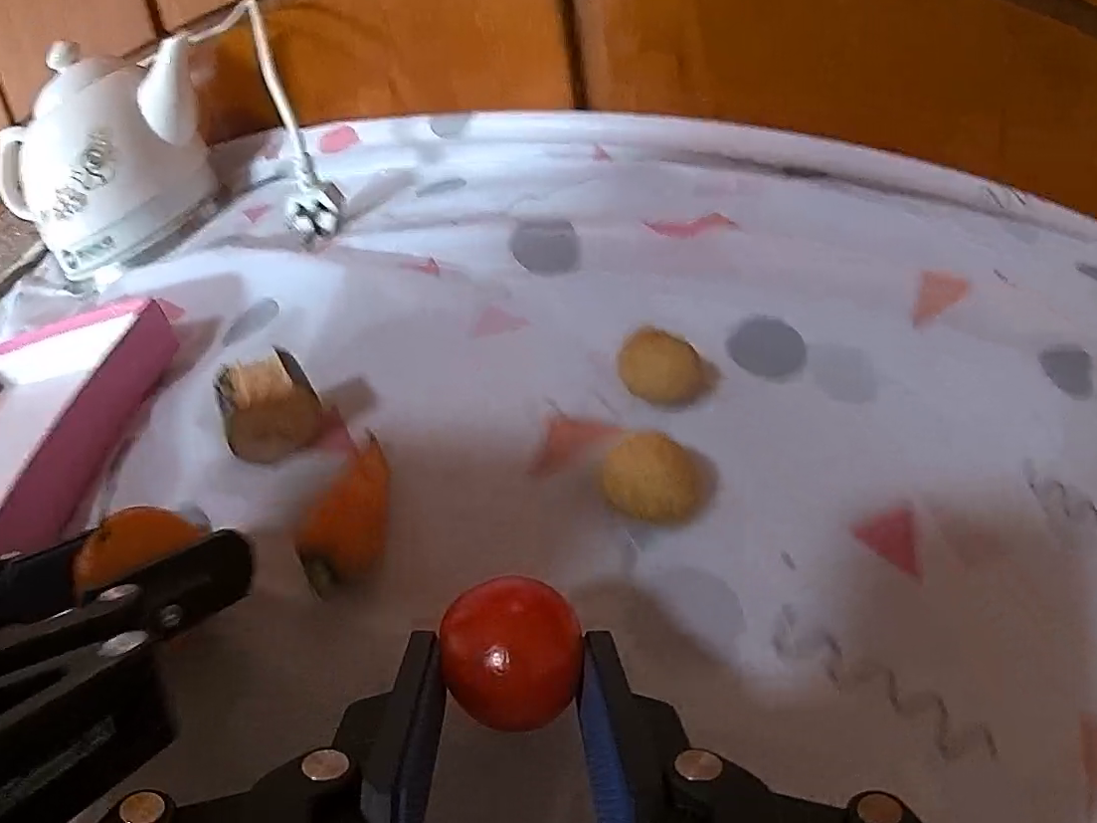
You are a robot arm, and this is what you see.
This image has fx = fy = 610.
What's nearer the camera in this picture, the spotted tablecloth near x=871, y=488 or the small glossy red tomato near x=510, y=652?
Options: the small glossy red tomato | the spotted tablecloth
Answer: the small glossy red tomato
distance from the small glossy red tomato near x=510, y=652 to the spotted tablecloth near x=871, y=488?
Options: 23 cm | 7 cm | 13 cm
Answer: 13 cm
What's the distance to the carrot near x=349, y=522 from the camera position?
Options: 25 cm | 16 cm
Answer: 16 cm
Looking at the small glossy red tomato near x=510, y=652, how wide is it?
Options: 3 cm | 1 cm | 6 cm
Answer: 3 cm
